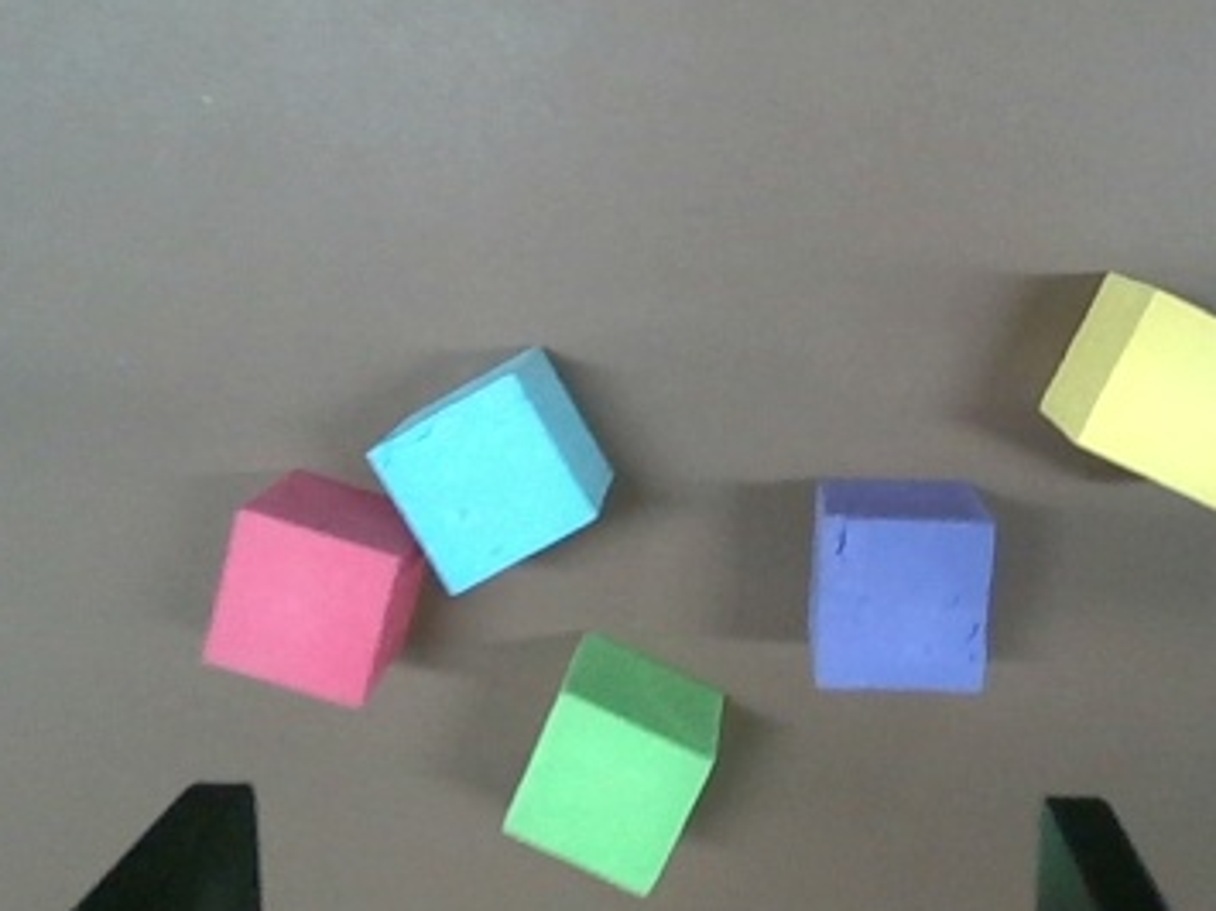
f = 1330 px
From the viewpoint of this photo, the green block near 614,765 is 0.48 m away.
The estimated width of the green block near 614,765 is 0.06 m.
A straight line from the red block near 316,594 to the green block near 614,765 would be 0.12 m long.
